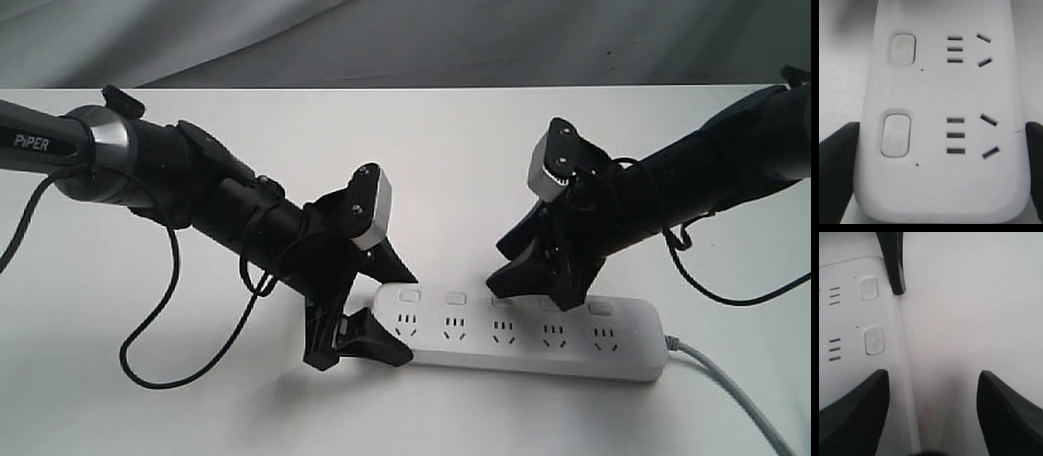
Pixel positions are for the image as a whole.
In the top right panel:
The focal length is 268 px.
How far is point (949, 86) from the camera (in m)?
0.121
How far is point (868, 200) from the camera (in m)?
0.101
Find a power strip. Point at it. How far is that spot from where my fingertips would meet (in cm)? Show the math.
Where the fingertips would meet: at (945, 152), depth ~ 12.0 cm
Power strip: at (932, 93), depth ~ 11.9 cm
Ahead = object depth - fingertip depth = 11.9 - 12.0 = -0.1 cm
Right of the fingertips ~ -0.6 cm
Down from the fingertips ~ -2.6 cm
Total distance = sqrt(ahead**2 + right**2 + down**2) = sqrt((-0.1)**2 + (-0.6)**2 + (-2.6)**2) = 2.7 cm
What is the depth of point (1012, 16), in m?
0.176
